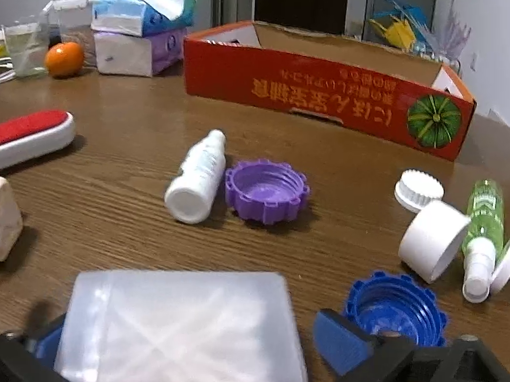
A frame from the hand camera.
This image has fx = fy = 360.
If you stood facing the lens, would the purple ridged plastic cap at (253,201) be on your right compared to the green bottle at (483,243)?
yes
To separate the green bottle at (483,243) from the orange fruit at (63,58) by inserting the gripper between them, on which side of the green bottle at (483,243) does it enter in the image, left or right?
left
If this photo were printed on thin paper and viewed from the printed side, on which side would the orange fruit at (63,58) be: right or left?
left
